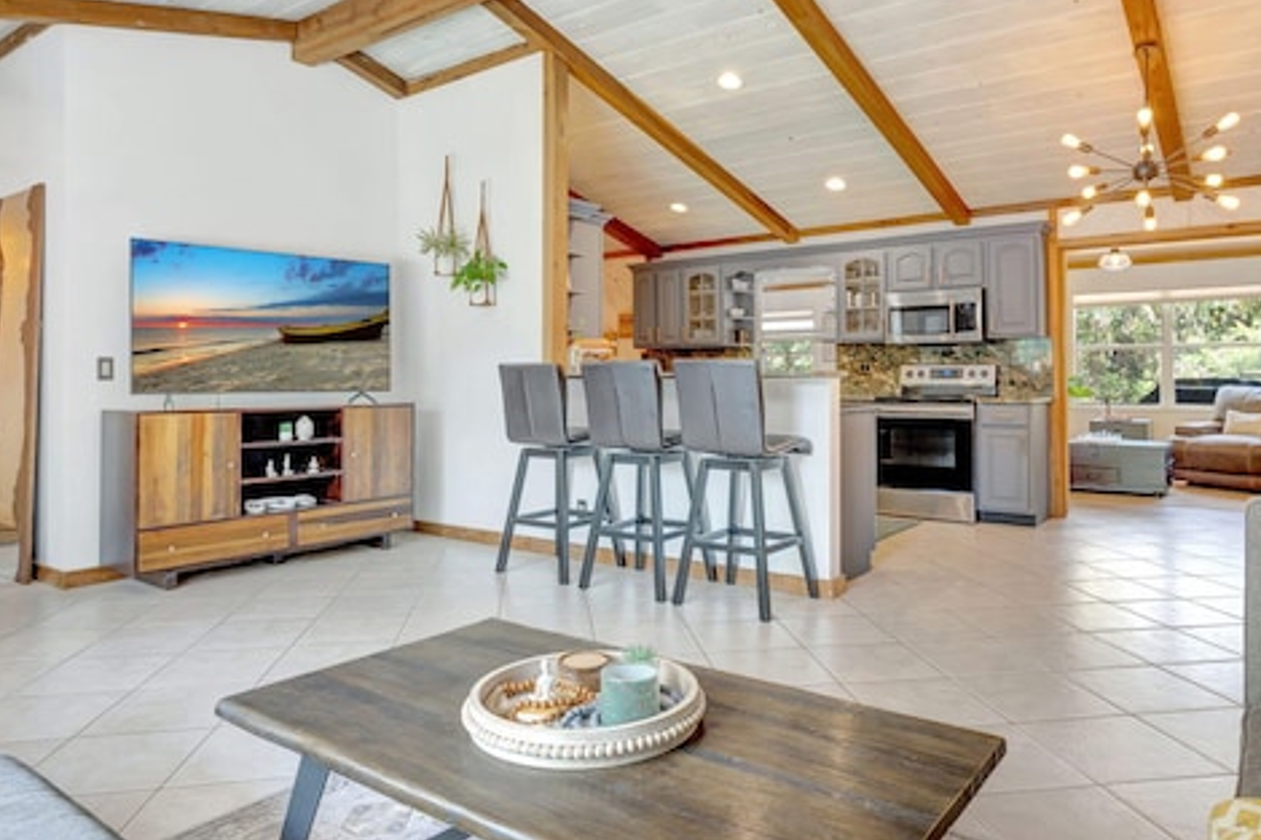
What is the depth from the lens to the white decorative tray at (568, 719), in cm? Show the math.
Edges: (459, 711), (705, 711)
Real size across the line of sight ≈ 39.6 cm
Size in the image = 705 − 459 = 246 px
Focal length ≈ 880 px
Distance from the camera = focal length × real size / size in the image = 880 × 39.6 / 246 = 141.7 cm
